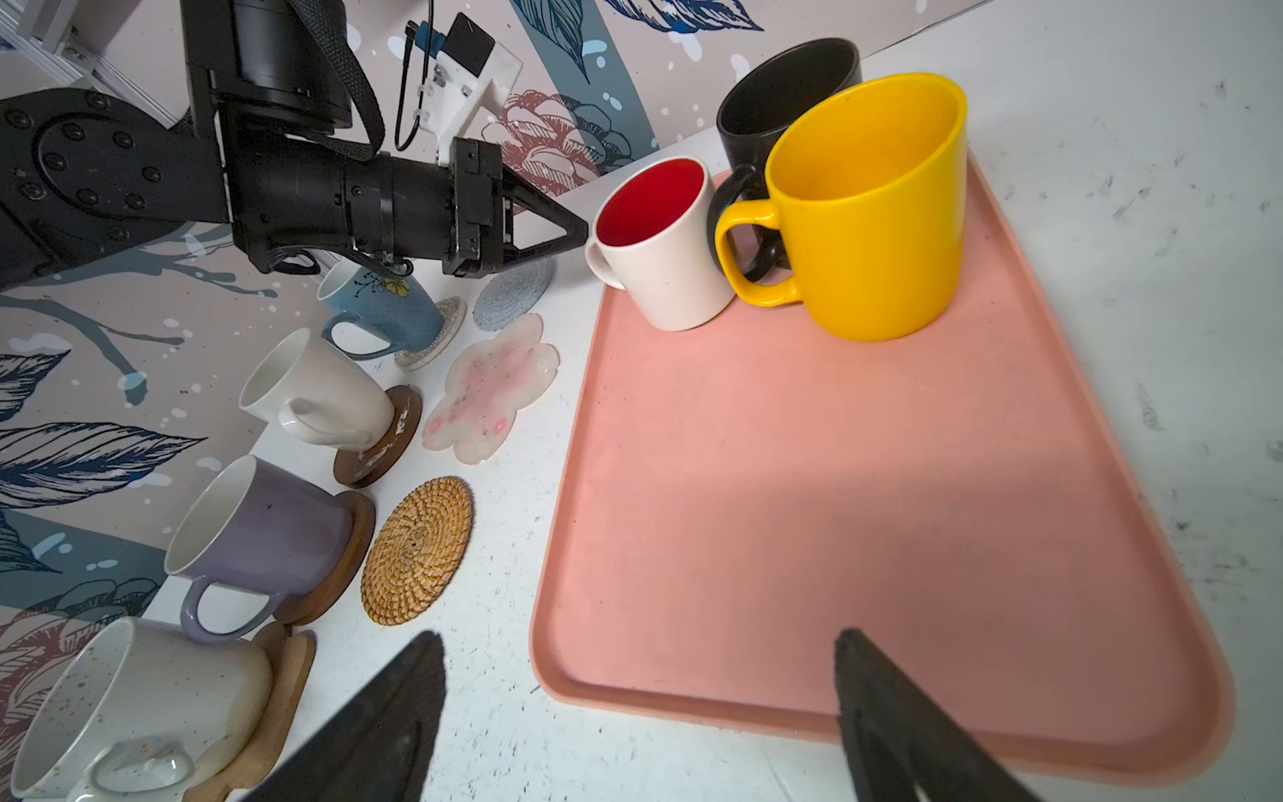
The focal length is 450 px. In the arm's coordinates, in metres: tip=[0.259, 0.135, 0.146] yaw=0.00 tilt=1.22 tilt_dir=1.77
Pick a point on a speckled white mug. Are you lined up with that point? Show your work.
Speckled white mug: pixel (146, 694)
Where the gripper would land if it went straight down: (786, 720)
Error right in the picture ≈ -0.366 m
Error up in the picture ≈ 0.026 m
Picture right, in the arm's axes = (cos(yaw), sin(yaw)) = (cos(0.00), sin(0.00)) = (1.000, 0.000)
Picture up, in the arm's axes = (-sin(yaw), cos(yaw)) = (0.000, 1.000)
Move = error right · picture right + error up · picture up = -0.366 · (1.000, 0.000) + 0.026 · (0.000, 1.000) = (-0.366, 0.026) m
Target = tip + move = (0.259, 0.135) + (-0.366, 0.026) = (-0.107, 0.161) m
Length of the move = √((-0.366)² + 0.026²) = 0.367 m
Lined up (within 0.02 m)? 0.367 ≥ 0.02, so no
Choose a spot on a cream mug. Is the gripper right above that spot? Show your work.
Cream mug: pixel (313, 396)
Where the gripper would land if it went straight down: (786, 720)
Error right in the picture ≈ -0.333 m
Error up in the picture ≈ 0.225 m
Picture right, in the arm's axes = (cos(yaw), sin(yaw)) = (cos(0.00), sin(0.00)) = (1.000, 0.000)
Picture up, in the arm's axes = (-sin(yaw), cos(yaw)) = (0.000, 1.000)
Move = error right · picture right + error up · picture up = -0.333 · (1.000, 0.000) + 0.225 · (0.000, 1.000) = (-0.333, 0.225) m
Target = tip + move = (0.259, 0.135) + (-0.333, 0.225) = (-0.074, 0.360) m
Length of the move = √((-0.333)² + 0.225²) = 0.402 m
Lined up (within 0.02 m)? 0.402 ≥ 0.02, so no
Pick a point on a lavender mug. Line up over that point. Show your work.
Lavender mug: pixel (264, 535)
Where the gripper would land if it went straight down: (786, 720)
Error right in the picture ≈ -0.340 m
Error up in the picture ≈ 0.118 m
Picture right, in the arm's axes = (cos(yaw), sin(yaw)) = (cos(0.00), sin(0.00)) = (1.000, 0.000)
Picture up, in the arm's axes = (-sin(yaw), cos(yaw)) = (0.000, 1.000)
Move = error right · picture right + error up · picture up = -0.340 · (1.000, 0.000) + 0.118 · (0.000, 1.000) = (-0.340, 0.118) m
Target = tip + move = (0.259, 0.135) + (-0.340, 0.118) = (-0.081, 0.253) m
Length of the move = √((-0.340)² + 0.118²) = 0.360 m
Lined up to begin with (within 0.02 m)? 0.360 ≥ 0.02, so no
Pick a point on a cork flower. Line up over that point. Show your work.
Cork flower: pixel (278, 694)
Where the gripper would land if it went straight down: (786, 720)
Error right in the picture ≈ -0.372 m
Error up in the picture ≈ 0.036 m
Picture right, in the arm's axes = (cos(yaw), sin(yaw)) = (cos(0.00), sin(0.00)) = (1.000, 0.000)
Picture up, in the arm's axes = (-sin(yaw), cos(yaw)) = (0.000, 1.000)
Move = error right · picture right + error up · picture up = -0.372 · (1.000, 0.000) + 0.036 · (0.000, 1.000) = (-0.372, 0.036) m
Target = tip + move = (0.259, 0.135) + (-0.372, 0.036) = (-0.113, 0.171) m
Length of the move = √((-0.372)² + 0.036²) = 0.374 m
Lined up to begin with (within 0.02 m)? 0.374 ≥ 0.02, so no
